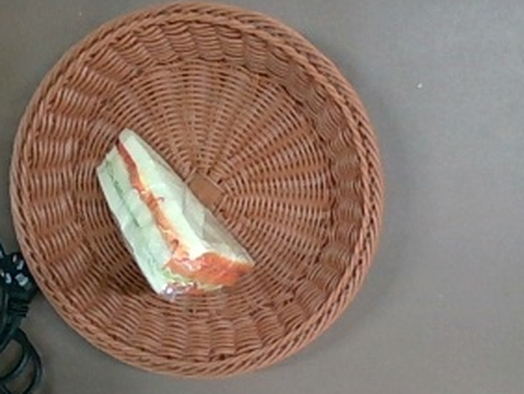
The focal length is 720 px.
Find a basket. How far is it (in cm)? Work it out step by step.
Position in the image: (301, 203)
Edge pixels: (196, 2), (196, 376)
Size in pixels = 376 - 2 = 374 px
Real size ≈ 29.2 cm
Distance from the camera = focal length × real size / size in pixels = 720 × 29.2 / 374 = 56.2 cm
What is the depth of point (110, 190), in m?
0.56
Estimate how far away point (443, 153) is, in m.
0.61
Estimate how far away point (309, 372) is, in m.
0.65
